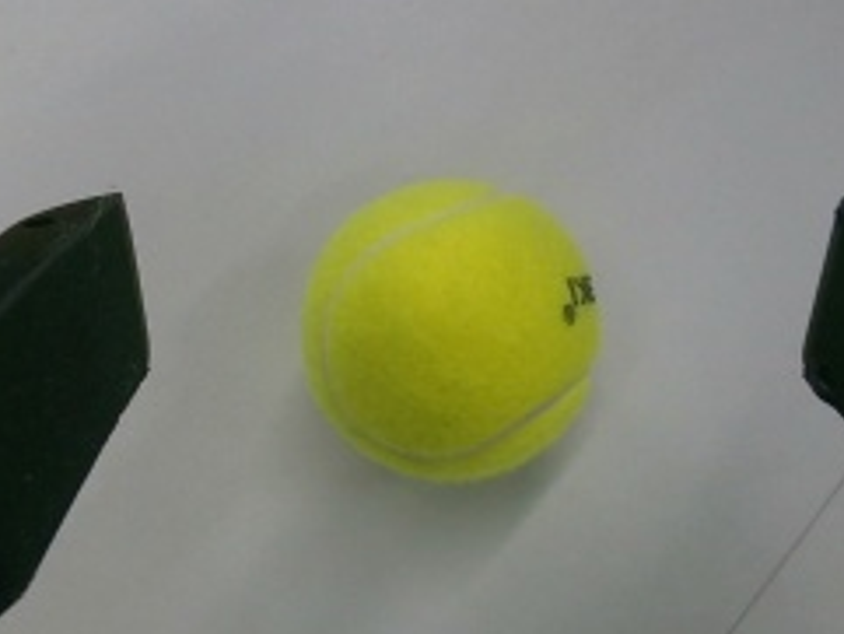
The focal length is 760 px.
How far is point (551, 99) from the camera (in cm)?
23.6
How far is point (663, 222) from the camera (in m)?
0.223
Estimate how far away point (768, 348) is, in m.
0.210
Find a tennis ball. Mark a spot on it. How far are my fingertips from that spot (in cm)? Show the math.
Where the fingertips would meet: at (461, 265), depth: about 10.8 cm
Tennis ball: at (450, 302), depth: about 14.1 cm
Ahead = object depth - fingertip depth = 14.1 - 10.8 = 3.3 cm
Right of the fingertips: about -0.1 cm
Down from the fingertips: about 0.5 cm
Distance = sqrt(ahead^2 + right^2 + down^2) = sqrt(3.3^2 + (-0.1)^2 + 0.5^2) = 3.3 cm
